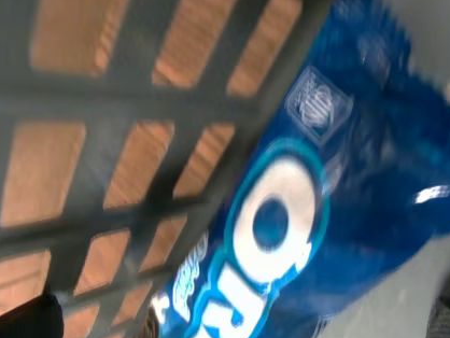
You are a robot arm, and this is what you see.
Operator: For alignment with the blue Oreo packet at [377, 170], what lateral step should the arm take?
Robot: 3.4 cm to the right or so.
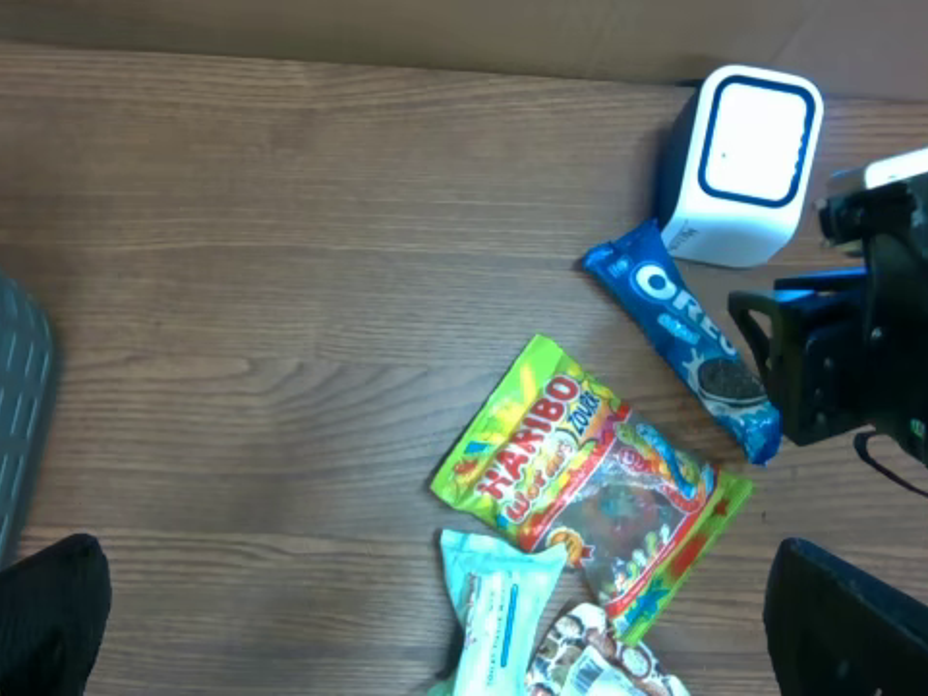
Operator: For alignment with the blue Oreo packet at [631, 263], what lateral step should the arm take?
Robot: 14.6 cm to the right or so.
